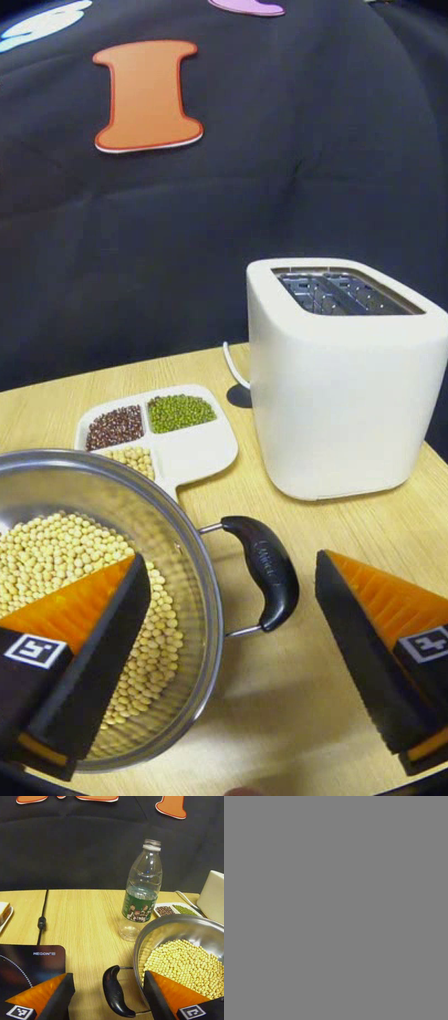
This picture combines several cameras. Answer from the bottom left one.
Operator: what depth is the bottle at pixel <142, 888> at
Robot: about 24.6 centimeters
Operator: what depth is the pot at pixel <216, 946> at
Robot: about 25.9 centimeters
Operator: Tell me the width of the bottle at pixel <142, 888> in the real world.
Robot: about 5.9 centimeters
